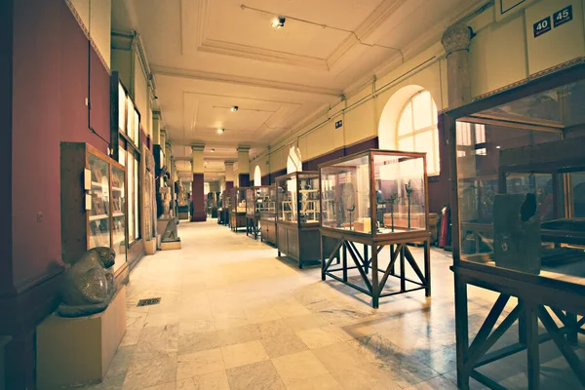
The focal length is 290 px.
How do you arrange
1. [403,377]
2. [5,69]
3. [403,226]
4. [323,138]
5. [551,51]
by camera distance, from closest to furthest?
[5,69] < [403,377] < [403,226] < [551,51] < [323,138]

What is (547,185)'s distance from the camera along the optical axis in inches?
104

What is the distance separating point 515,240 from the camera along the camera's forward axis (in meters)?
1.72

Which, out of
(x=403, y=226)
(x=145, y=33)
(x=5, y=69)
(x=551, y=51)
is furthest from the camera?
(x=145, y=33)

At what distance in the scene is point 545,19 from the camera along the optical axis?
4840 millimetres

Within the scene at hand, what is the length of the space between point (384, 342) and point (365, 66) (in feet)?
26.8

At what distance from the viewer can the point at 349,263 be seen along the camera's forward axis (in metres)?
5.89

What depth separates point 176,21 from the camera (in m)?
6.50

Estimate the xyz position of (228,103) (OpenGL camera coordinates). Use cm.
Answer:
(-258, 369, -1185)

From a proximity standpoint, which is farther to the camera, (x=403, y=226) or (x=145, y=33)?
(x=145, y=33)

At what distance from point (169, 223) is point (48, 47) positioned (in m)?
7.19

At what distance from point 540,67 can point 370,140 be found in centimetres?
487

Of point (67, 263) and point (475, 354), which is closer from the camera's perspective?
point (475, 354)

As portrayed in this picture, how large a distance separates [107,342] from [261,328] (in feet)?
4.56

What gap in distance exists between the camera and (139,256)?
22.8ft

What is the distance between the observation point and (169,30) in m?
6.78

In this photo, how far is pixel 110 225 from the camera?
10.6 feet

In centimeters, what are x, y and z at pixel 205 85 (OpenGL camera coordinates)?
(-290, 365, -975)

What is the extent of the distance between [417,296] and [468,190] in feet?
7.52

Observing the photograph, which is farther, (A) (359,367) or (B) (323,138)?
(B) (323,138)

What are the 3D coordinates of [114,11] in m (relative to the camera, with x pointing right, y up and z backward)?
(-3.45, 3.57, -5.69)

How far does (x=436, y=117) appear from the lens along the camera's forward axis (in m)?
7.77

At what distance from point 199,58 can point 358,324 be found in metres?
7.90
